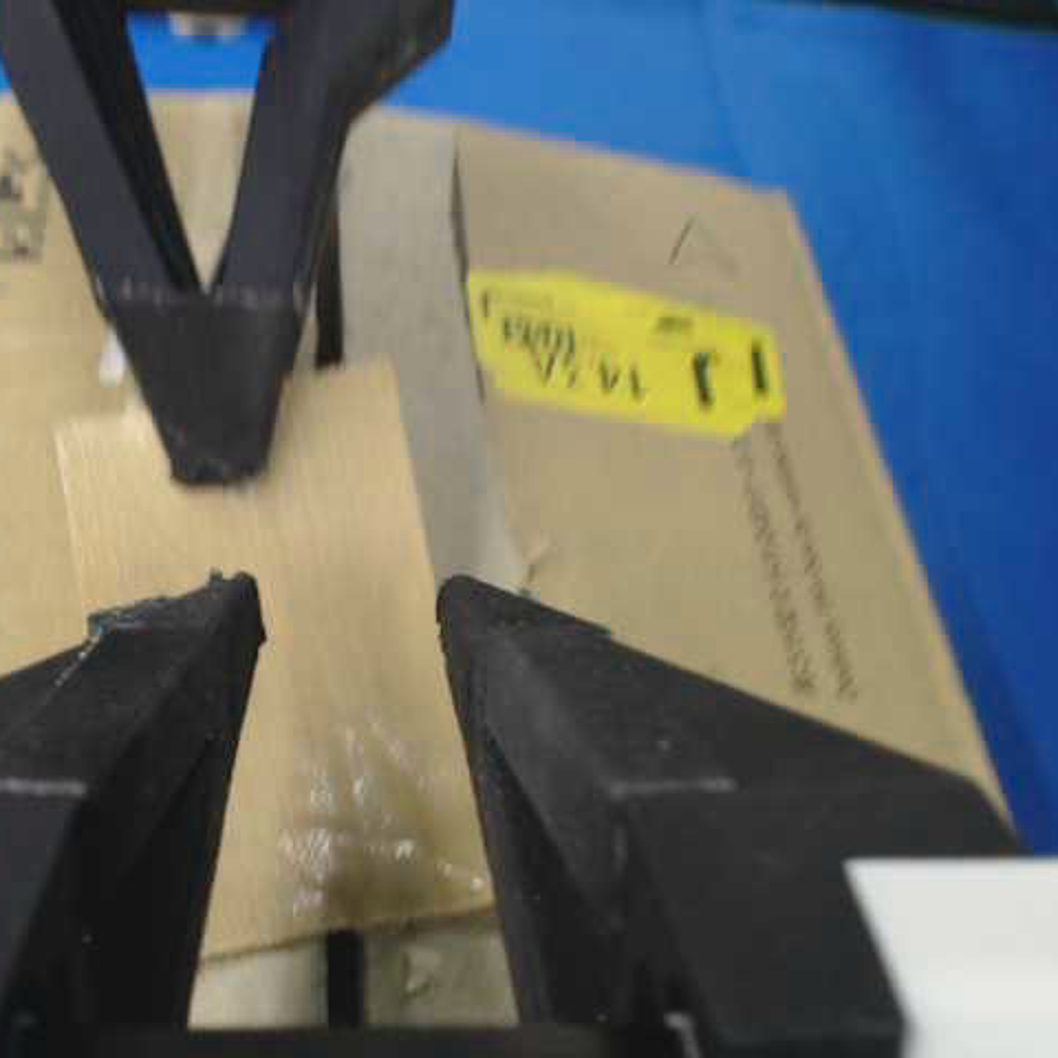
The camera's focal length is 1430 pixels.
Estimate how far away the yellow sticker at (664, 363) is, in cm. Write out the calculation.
Physical size ≈ 6.0 cm
Edges: (472, 323), (782, 388)
Size in the image = √((782 − 472)² + (388 − 323)²) = 317 px
Distance = focal length × physical size / size in the image = 1430 × 6.0 / 317 = 27.1 cm
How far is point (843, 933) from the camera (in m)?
0.080
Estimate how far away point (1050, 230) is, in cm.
50.2
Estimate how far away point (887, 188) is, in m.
0.505
